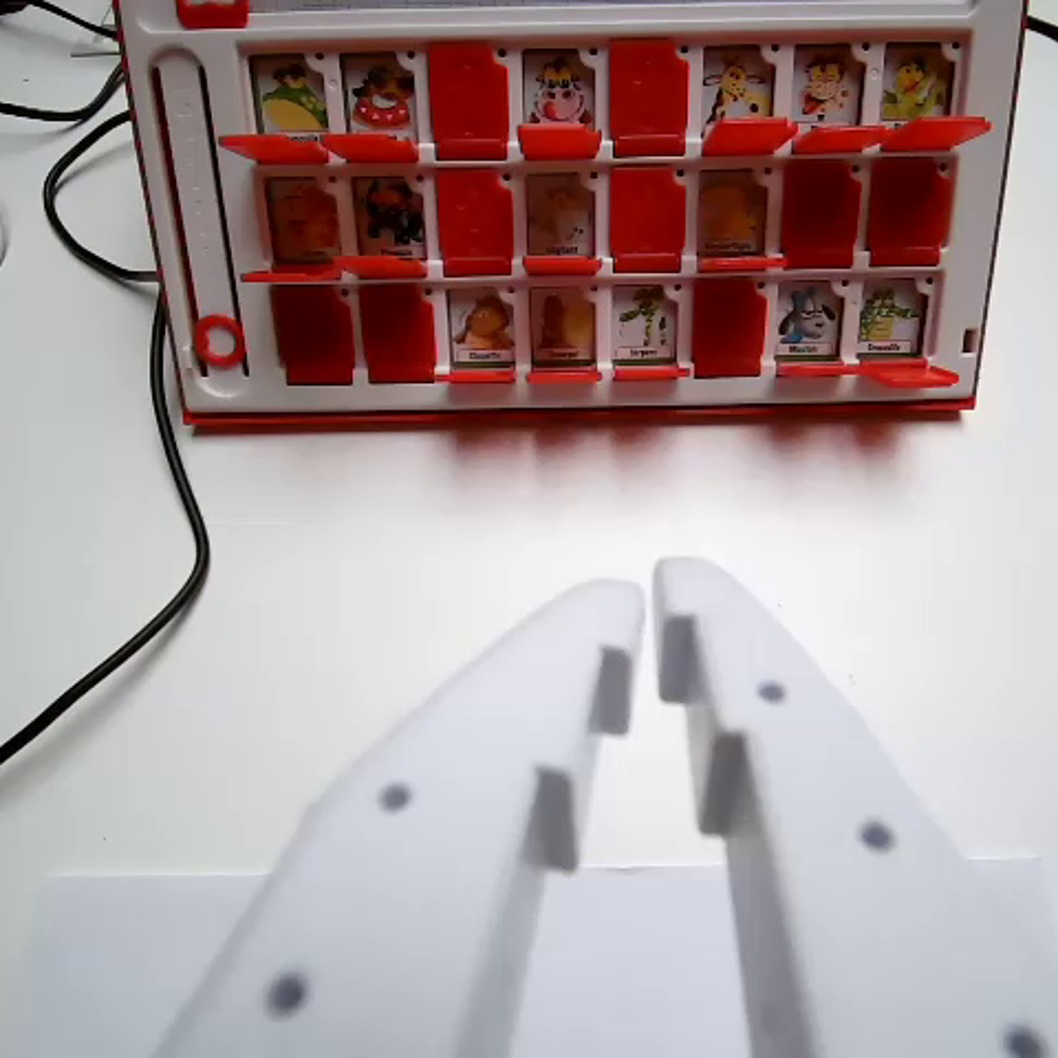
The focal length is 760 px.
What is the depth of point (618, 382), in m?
0.297
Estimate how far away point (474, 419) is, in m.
0.308
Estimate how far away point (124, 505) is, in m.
0.290
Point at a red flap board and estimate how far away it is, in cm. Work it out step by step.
Pixel: (466, 71)
Edges: (430, 101), (508, 101)
Apparent size = 508 - 430 = 78 px
True size ≈ 2.7 cm
Distance from the camera = focal length · true size / apparent size = 760 · 2.7 / 78 = 26.3 cm
